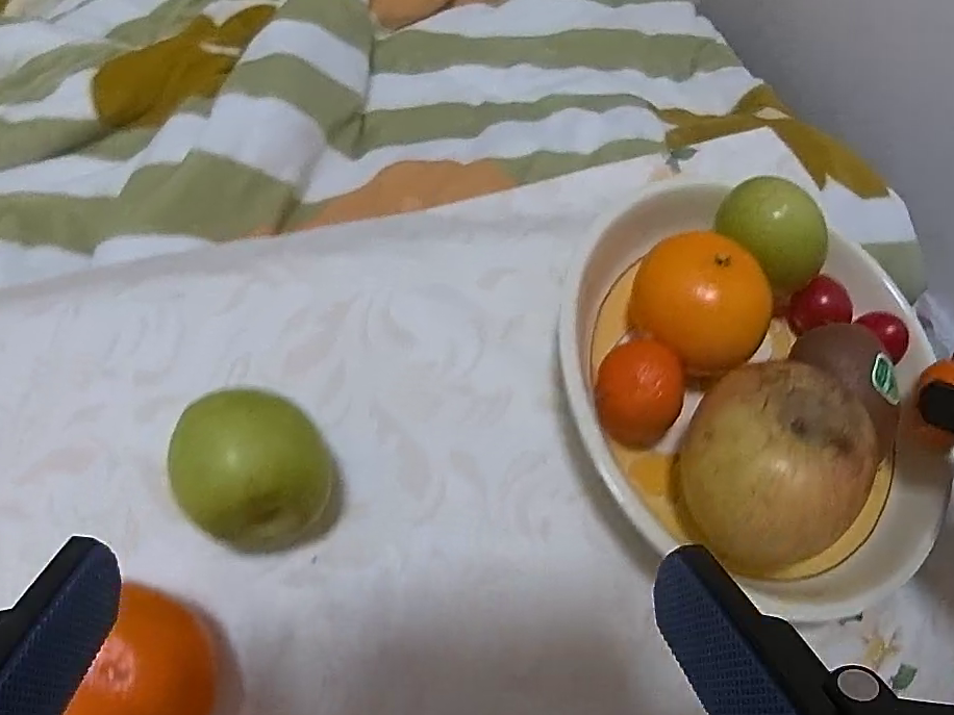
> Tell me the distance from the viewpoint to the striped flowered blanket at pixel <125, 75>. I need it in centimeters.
55.2 cm, roughly.
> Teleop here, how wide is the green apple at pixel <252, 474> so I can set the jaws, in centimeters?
My estimate is 5.3 cm.
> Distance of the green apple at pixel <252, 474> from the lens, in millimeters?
Its depth is about 179 mm.
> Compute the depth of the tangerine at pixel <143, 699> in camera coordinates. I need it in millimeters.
Its depth is about 150 mm.
